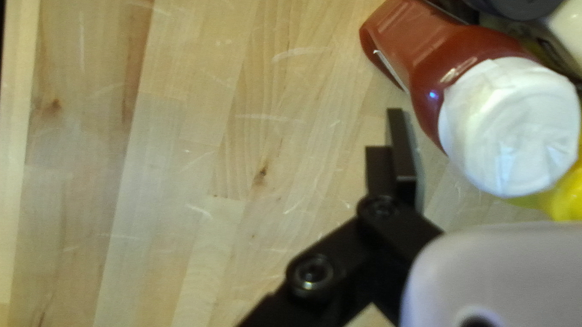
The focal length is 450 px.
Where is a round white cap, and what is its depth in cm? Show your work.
Location: (509, 113)
Endpoints: (438, 119), (578, 134)
Span in pixels = √((578 - 438)² + (134 - 119)²) = 141 px
Real span ≈ 5.3 cm
Depth = focal length · real span / span in pixels = 450 · 5.3 / 141 = 16.9 cm
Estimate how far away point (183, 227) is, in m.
0.328
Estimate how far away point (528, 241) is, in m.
0.089
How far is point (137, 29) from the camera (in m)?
0.264
